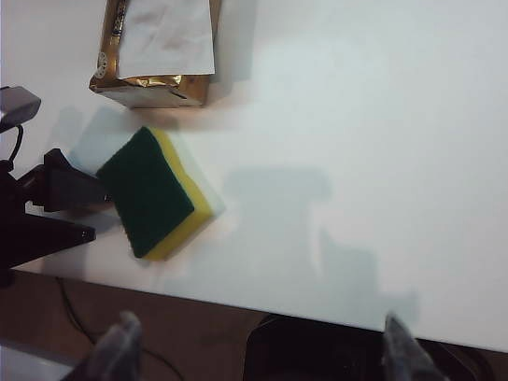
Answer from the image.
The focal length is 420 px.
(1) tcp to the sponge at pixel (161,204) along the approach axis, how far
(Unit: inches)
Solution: Around 9.1 in
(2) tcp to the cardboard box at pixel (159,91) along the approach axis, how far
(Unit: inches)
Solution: Around 11.3 in
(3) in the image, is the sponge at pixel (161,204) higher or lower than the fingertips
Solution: Higher
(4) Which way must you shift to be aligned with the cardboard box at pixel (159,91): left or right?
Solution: Left
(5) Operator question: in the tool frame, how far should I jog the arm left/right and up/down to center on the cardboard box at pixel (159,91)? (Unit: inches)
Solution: Left: 4.9 in, then down: 2.6 in
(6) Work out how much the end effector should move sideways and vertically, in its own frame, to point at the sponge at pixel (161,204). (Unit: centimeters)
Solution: Left: 12.1 cm, then down: 14.9 cm
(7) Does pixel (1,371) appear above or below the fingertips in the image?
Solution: Below
